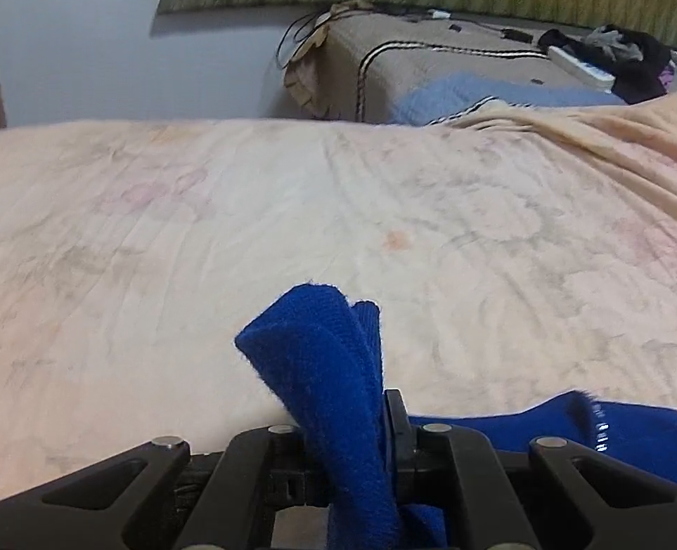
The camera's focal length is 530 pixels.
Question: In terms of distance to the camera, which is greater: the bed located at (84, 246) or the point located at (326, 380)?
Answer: the bed

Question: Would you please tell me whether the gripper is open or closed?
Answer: The gripper is closed on a piece of fabric.

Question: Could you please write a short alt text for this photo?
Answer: A robot gripper holds a piece of fabric above a surface covered with a faded floral sheet.

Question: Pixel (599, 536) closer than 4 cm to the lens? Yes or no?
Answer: no

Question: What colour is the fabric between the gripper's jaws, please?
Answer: Deep blue

